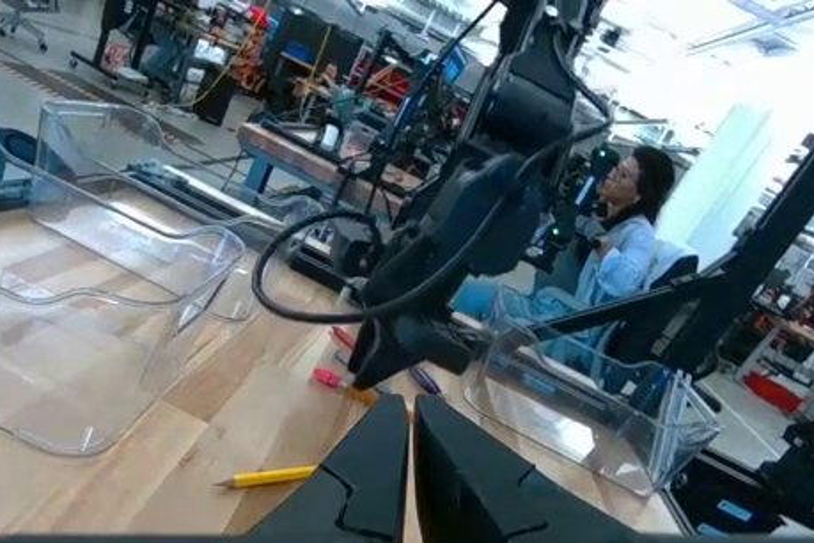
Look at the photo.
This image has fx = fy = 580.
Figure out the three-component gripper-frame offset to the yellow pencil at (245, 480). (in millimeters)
Left 84 millimeters; down 152 millimeters; forward 198 millimeters
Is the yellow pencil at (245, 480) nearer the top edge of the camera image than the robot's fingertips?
No
